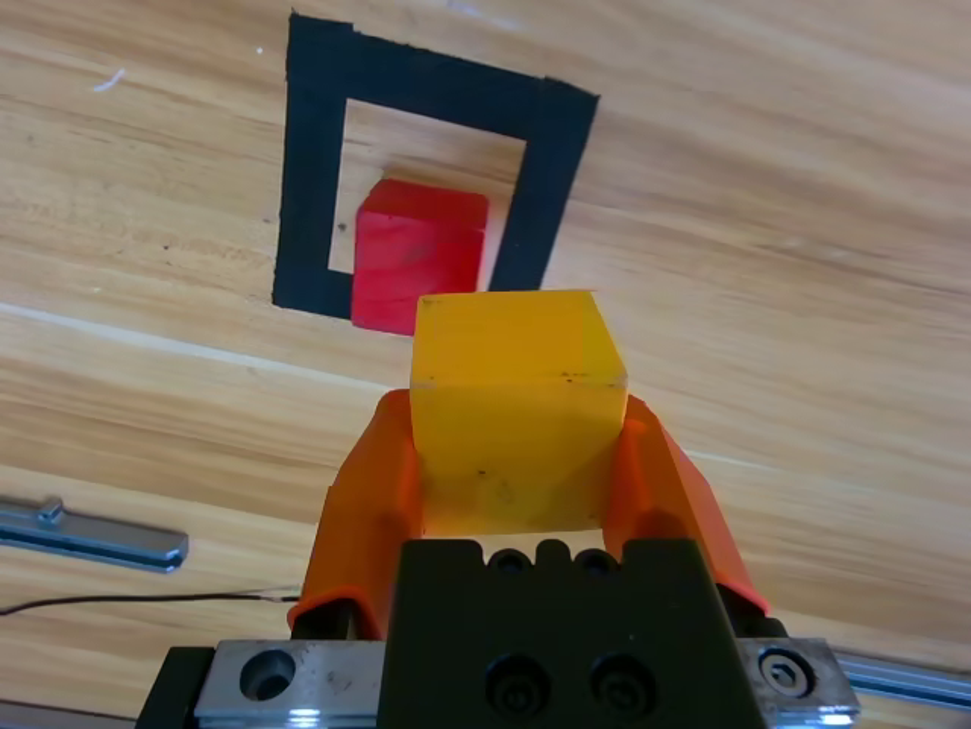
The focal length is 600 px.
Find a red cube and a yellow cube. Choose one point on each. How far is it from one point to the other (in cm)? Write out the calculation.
Red cube: pixel (417, 251), depth ≈ 18.2 cm
Yellow cube: pixel (516, 407), depth ≈ 11.7 cm
Gap across the image ≈ 5.2 cm
Depth gap = 18.2 − 11.7 = 6.5 cm
Distance = √(gap across the image² + depth gap²) = √(5.2² + 6.5²) = 8.3 cm
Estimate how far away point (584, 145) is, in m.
0.204
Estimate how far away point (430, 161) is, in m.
0.208
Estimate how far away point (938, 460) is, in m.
0.271
